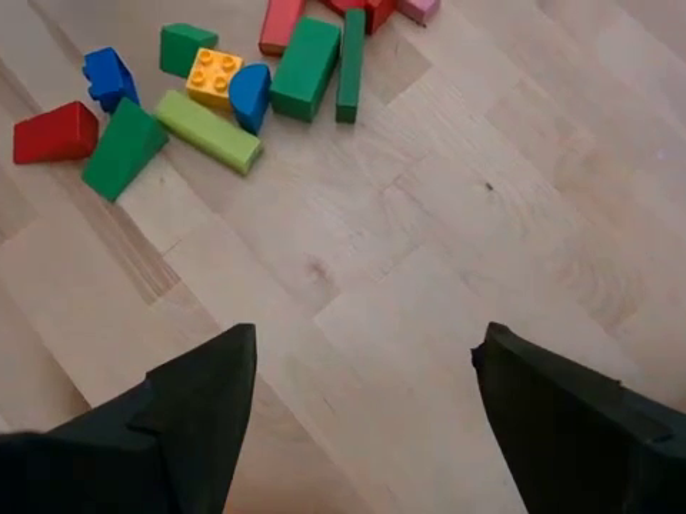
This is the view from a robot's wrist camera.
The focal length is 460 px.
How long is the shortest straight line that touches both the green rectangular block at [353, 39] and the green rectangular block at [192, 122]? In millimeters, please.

56

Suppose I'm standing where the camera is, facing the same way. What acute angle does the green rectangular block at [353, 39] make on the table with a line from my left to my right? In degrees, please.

84

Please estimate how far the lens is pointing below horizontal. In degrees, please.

79

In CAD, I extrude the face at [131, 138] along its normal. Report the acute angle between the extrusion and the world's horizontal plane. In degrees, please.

74

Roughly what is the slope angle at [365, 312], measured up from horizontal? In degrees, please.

0

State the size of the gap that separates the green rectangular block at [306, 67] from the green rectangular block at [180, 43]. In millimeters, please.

58

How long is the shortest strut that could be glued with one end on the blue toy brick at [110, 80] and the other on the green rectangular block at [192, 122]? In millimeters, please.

22

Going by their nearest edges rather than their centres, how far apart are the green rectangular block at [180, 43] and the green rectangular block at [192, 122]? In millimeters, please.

20

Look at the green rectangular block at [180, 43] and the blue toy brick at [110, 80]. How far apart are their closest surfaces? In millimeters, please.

21

